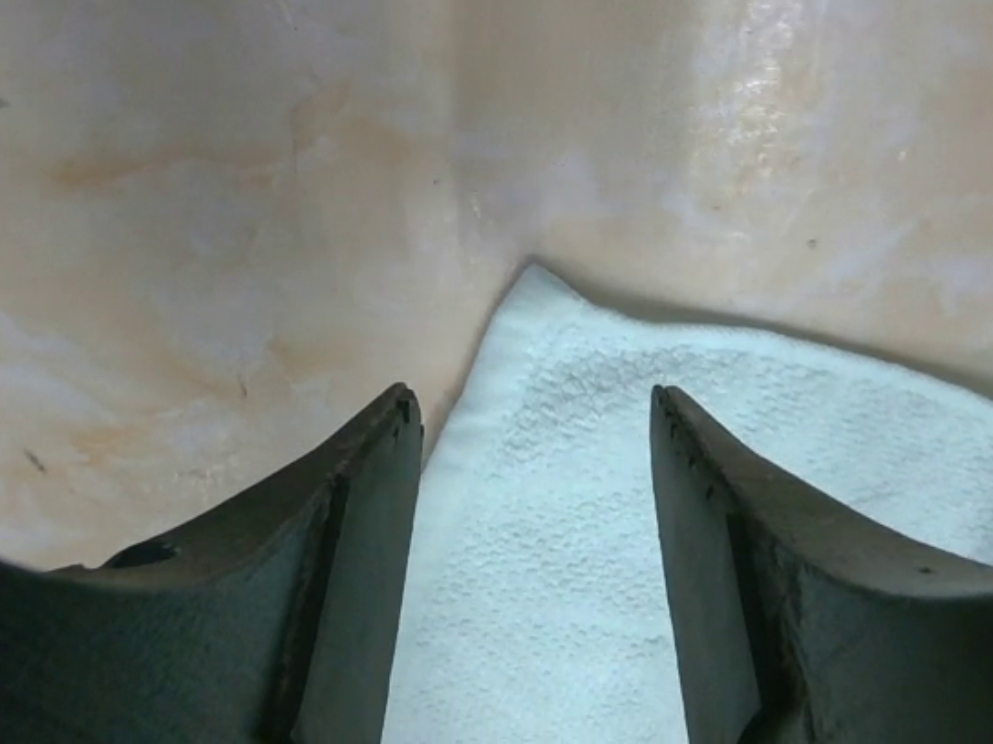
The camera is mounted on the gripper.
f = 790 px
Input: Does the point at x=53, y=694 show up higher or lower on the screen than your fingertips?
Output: lower
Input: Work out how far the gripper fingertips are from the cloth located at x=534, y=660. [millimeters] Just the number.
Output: 151
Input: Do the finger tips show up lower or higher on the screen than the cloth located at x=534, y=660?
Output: higher
